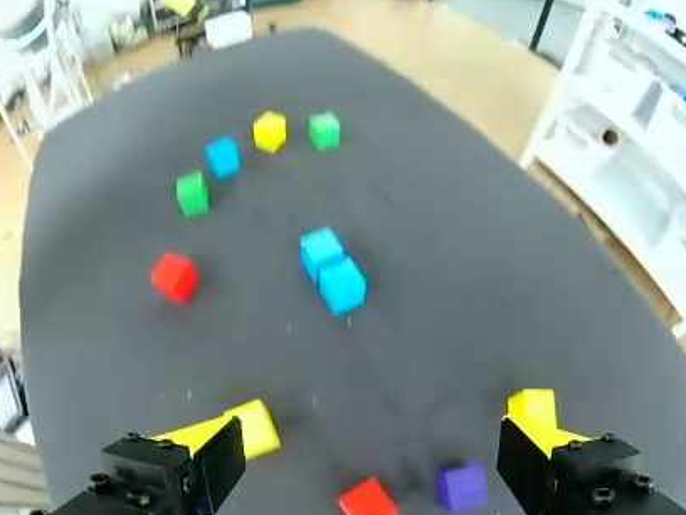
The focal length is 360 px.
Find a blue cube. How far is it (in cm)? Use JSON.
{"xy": [342, 281], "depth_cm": 29.4}
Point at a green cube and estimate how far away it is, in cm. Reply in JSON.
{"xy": [192, 191], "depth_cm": 33.0}
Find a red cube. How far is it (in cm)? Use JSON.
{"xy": [174, 278], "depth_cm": 27.7}
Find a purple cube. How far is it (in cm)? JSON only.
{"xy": [461, 485], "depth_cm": 22.2}
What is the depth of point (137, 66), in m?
1.969
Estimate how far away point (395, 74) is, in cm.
54.8
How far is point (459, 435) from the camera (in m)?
0.271
